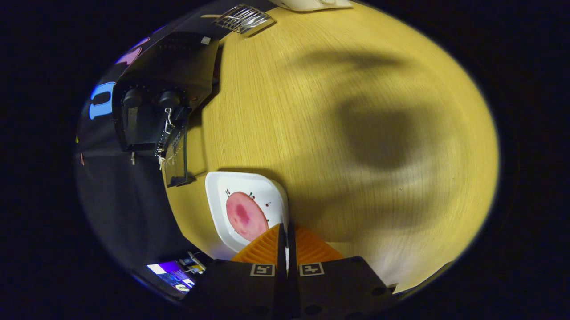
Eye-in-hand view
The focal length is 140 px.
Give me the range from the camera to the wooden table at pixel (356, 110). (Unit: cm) 11 cm.
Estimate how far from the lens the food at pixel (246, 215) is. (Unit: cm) 17 cm.
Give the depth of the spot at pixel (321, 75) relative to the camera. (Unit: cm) 12 cm.
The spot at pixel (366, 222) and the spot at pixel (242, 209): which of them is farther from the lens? The spot at pixel (242, 209).
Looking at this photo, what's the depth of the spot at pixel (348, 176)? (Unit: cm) 12 cm.
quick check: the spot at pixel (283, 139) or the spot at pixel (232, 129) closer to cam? The spot at pixel (283, 139).
